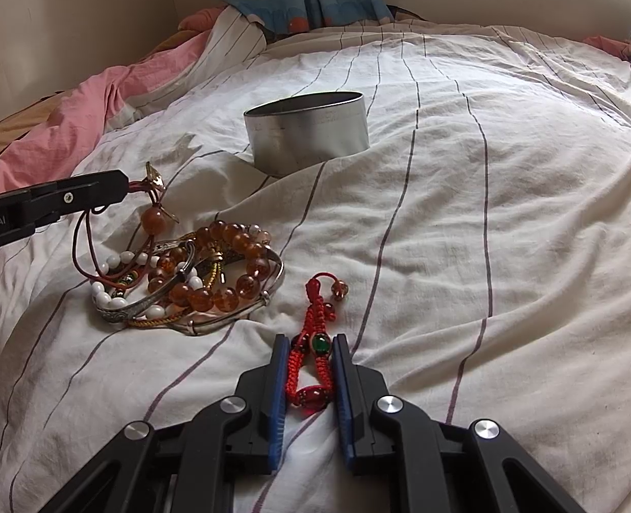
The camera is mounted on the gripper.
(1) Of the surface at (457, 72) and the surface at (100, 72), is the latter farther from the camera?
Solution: Yes.
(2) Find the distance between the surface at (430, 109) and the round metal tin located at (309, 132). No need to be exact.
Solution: Approximately 14 centimeters.
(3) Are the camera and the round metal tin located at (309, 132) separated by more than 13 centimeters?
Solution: Yes.
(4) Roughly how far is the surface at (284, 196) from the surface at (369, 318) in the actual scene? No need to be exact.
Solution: Approximately 10 centimeters.
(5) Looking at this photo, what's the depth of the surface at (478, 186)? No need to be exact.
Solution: Approximately 17 centimeters.
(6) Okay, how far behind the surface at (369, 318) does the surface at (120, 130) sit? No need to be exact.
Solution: Approximately 36 centimeters.
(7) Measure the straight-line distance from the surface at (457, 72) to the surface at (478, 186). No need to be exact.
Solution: Approximately 41 centimeters.
